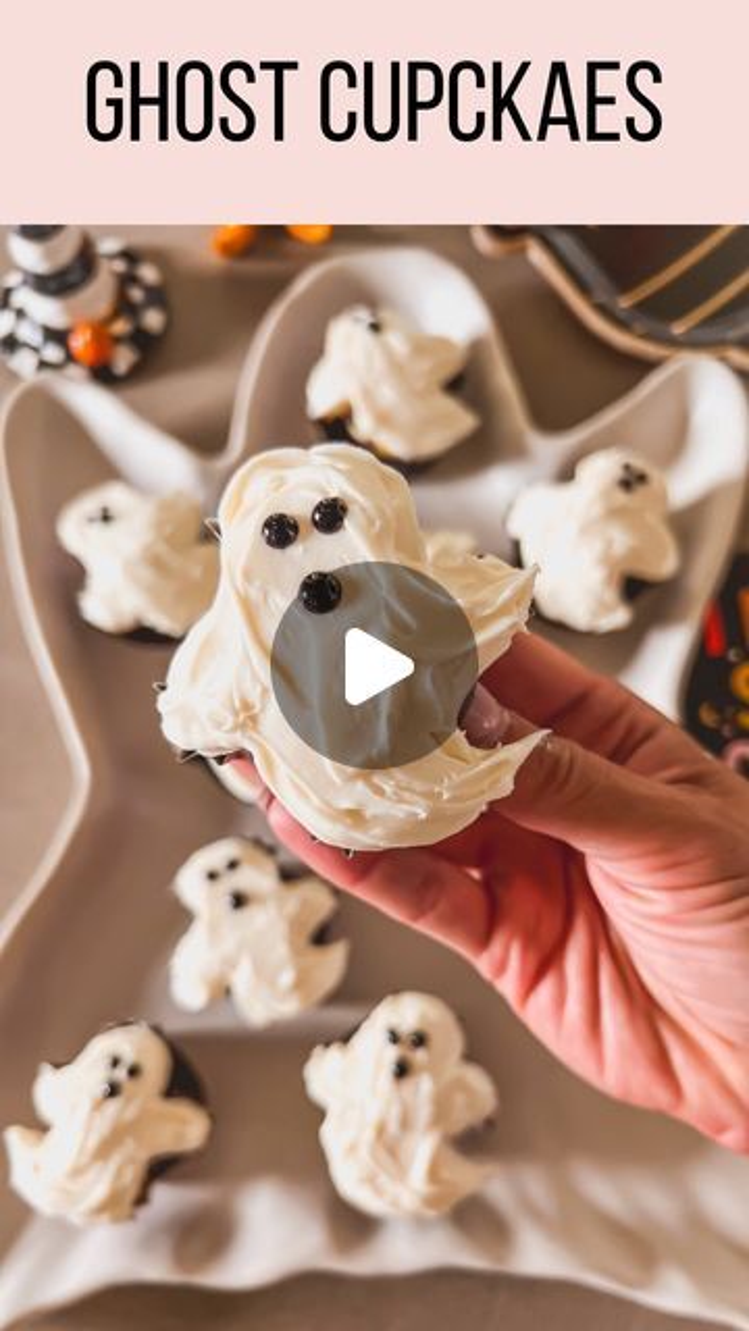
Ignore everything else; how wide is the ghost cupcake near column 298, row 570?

~86 millimeters

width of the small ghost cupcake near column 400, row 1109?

~65 millimeters

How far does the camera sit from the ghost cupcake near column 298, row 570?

~424 millimeters

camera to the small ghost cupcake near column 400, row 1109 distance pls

~578 millimeters

